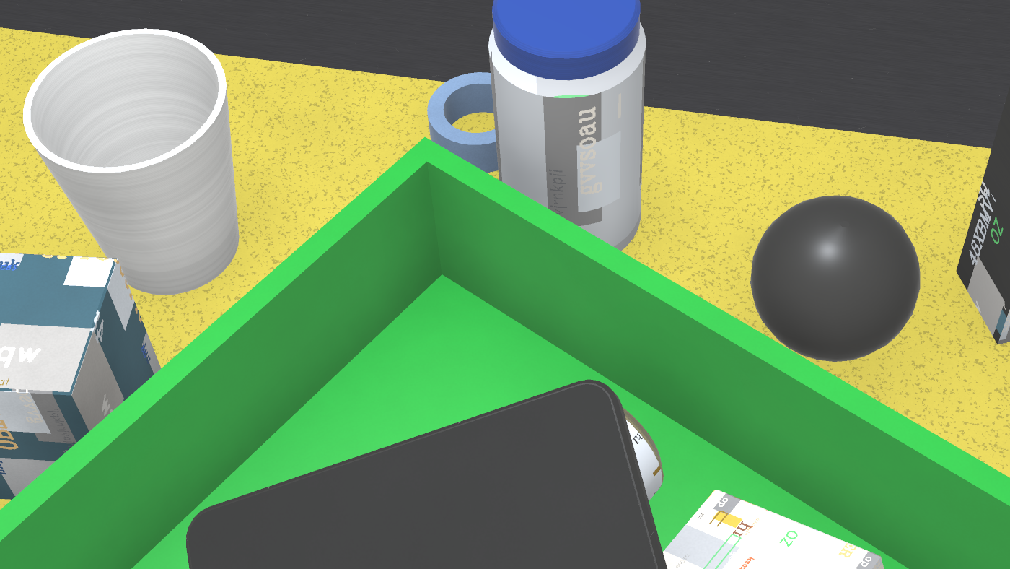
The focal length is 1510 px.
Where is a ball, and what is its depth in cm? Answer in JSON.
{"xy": [835, 278], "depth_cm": 57.7}
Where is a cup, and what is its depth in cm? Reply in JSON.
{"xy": [135, 122], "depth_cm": 66.3}
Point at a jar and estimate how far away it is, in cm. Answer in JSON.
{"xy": [571, 108], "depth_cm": 57.9}
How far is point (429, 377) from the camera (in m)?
0.627
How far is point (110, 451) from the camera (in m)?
0.531
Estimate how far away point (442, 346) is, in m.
0.636
